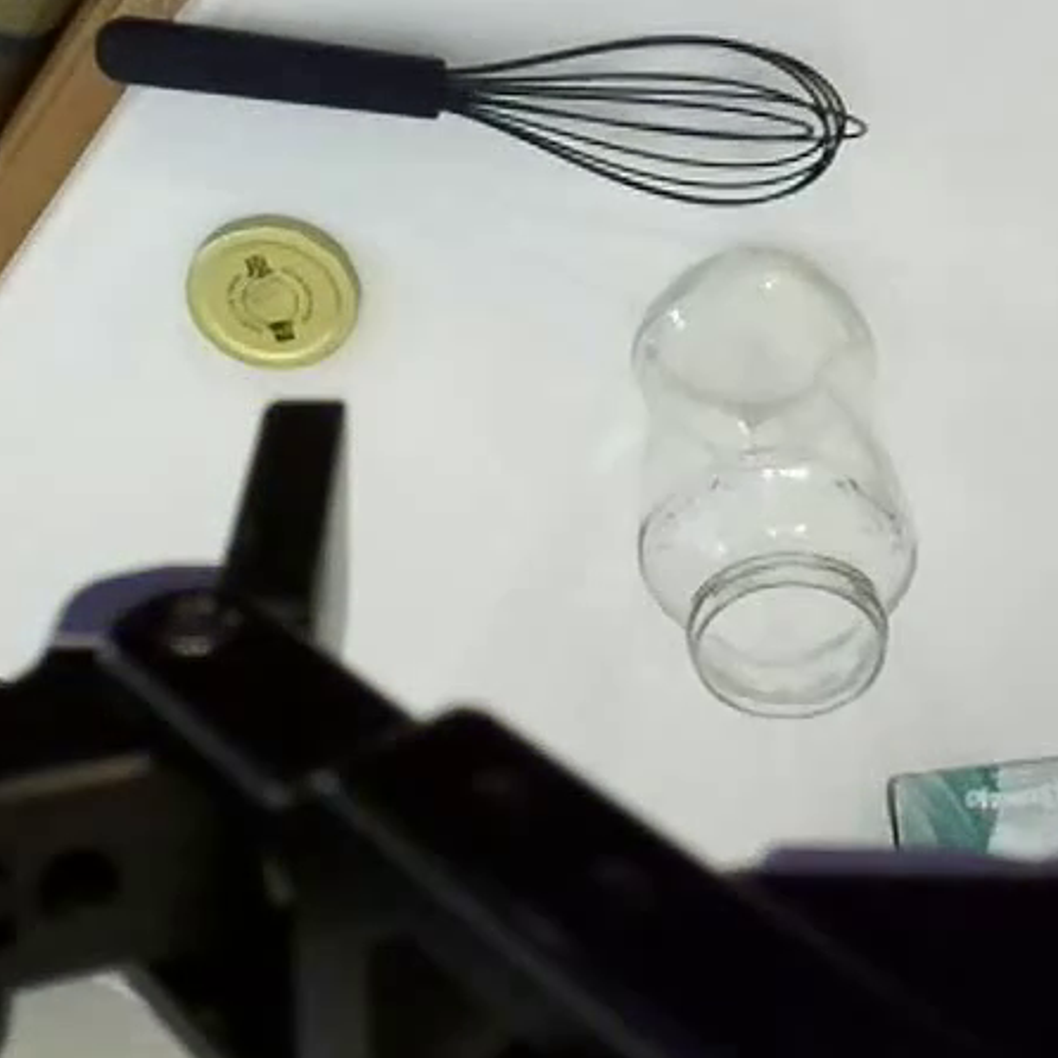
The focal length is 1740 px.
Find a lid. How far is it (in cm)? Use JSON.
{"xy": [273, 292], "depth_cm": 67.1}
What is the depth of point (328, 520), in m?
0.13
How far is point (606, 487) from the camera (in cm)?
73.1
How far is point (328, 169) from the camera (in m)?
0.65
